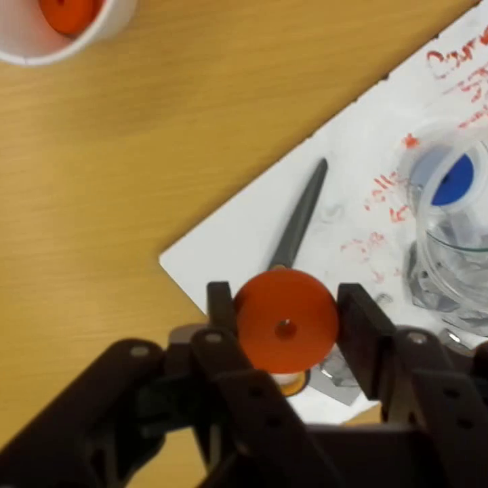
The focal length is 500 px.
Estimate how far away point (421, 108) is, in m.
0.313
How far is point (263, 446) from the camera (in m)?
0.082
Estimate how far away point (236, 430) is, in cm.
8.7
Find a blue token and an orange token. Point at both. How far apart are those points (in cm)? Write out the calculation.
Blue token: at (453, 181), depth ~ 31.5 cm
Orange token: at (286, 301), depth ~ 16.0 cm
Gap across the image ~ 14.7 cm
Depth gap = 31.5 - 16.0 = 15.5 cm
Distance = sqrt(gap across the image**2 + depth gap**2) = sqrt(14.7**2 + 15.5**2) = 21.4 cm
